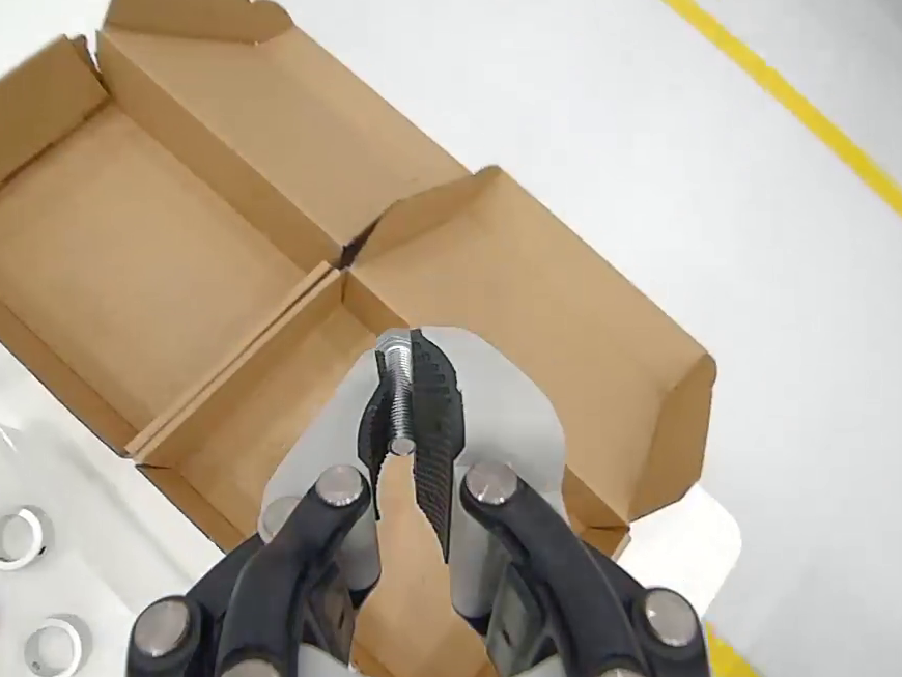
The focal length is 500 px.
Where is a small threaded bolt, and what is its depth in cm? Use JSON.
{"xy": [396, 345], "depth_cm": 12.6}
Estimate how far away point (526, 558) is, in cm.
7.7
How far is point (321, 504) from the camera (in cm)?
8.4
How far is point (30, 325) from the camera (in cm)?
42.8
